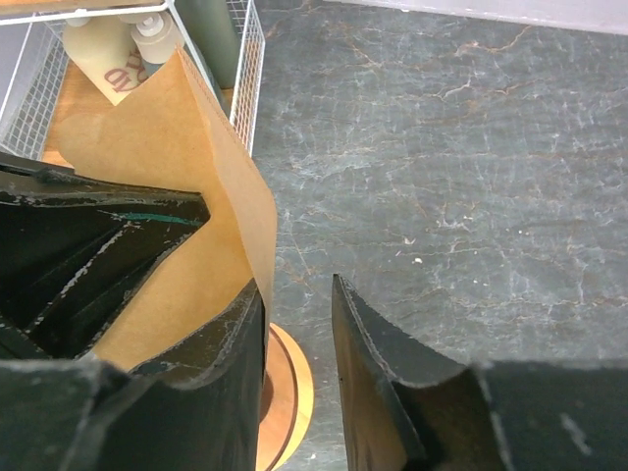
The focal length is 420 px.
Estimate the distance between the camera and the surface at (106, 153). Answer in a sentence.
I'd say 14.2 cm.
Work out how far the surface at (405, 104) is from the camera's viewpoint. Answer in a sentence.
Its depth is about 54.1 cm.
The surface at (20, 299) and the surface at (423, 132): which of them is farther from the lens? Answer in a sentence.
The surface at (423, 132) is further away.
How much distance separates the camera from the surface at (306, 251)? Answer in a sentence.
I'd estimate 49.4 cm.
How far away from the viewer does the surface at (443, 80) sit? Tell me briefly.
54.6 cm or so.
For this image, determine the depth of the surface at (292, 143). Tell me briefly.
54.2 cm or so.
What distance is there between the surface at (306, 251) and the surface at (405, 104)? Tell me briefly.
roughly 22.9 cm
